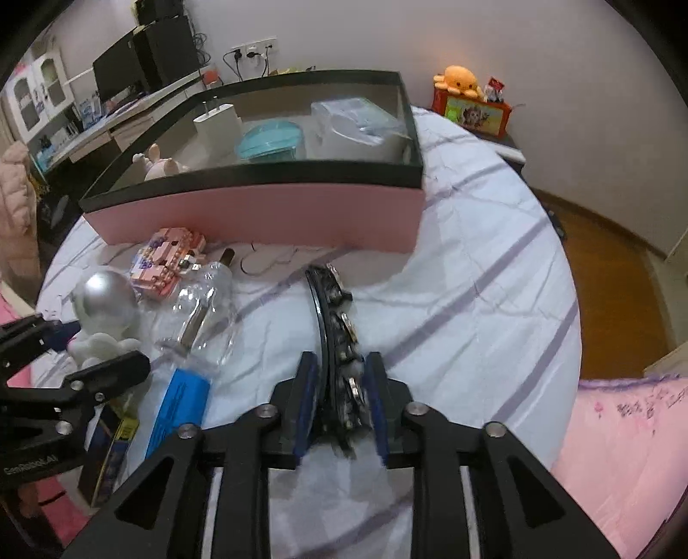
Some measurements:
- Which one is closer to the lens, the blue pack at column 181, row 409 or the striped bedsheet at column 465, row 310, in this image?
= blue pack
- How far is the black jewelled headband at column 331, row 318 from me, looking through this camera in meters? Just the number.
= 0.127
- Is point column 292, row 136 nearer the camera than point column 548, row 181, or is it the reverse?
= point column 292, row 136
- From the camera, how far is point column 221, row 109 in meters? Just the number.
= 0.190
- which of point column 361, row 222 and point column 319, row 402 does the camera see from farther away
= point column 361, row 222
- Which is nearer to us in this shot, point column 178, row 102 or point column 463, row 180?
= point column 463, row 180
